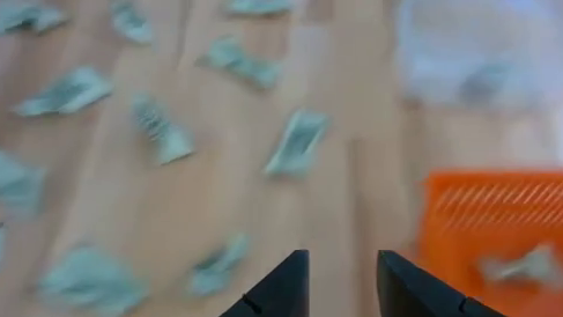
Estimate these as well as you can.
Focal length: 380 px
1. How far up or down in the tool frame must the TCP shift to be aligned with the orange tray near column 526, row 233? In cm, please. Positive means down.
5.0
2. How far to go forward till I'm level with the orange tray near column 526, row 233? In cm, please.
13.7
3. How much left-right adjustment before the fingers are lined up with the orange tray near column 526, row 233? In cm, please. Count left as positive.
-13.2
